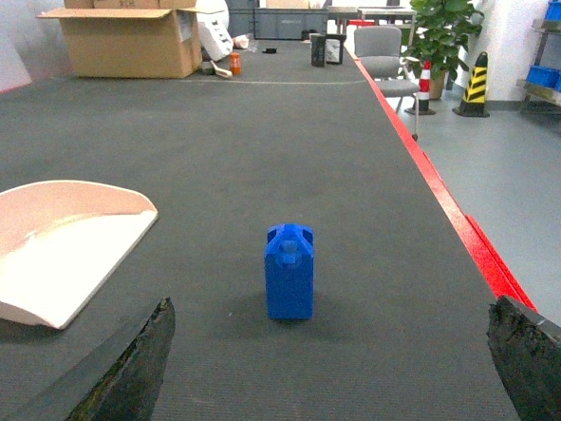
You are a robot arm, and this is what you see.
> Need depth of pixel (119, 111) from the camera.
1.093 m
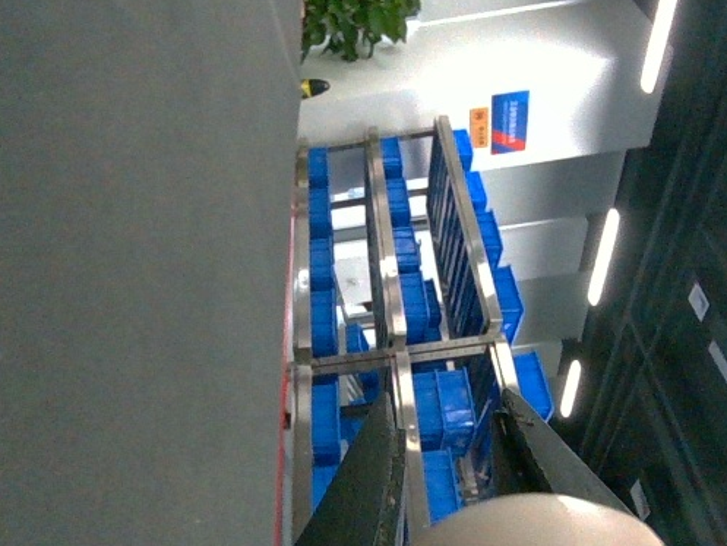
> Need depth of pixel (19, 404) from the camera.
0.282 m
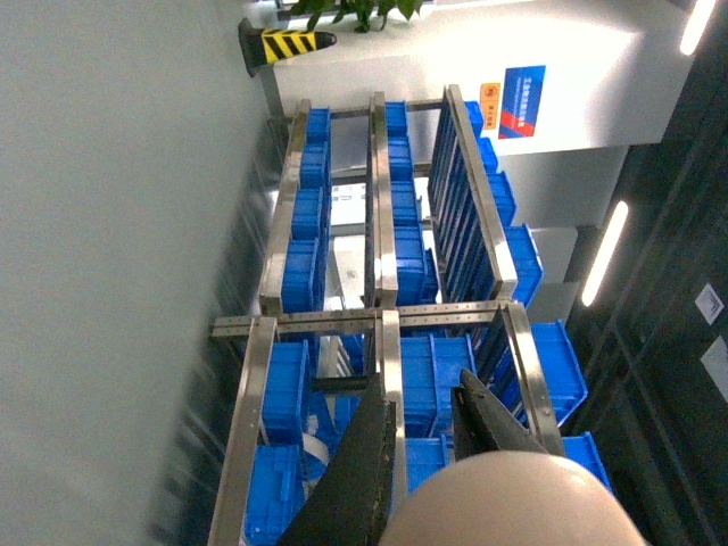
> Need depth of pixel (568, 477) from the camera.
0.072 m
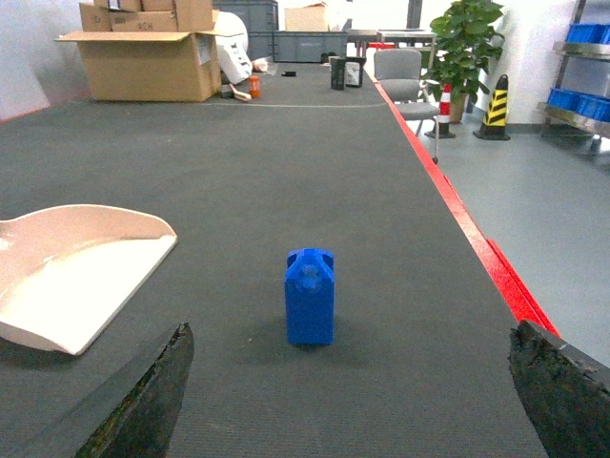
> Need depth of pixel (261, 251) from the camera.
0.536 m
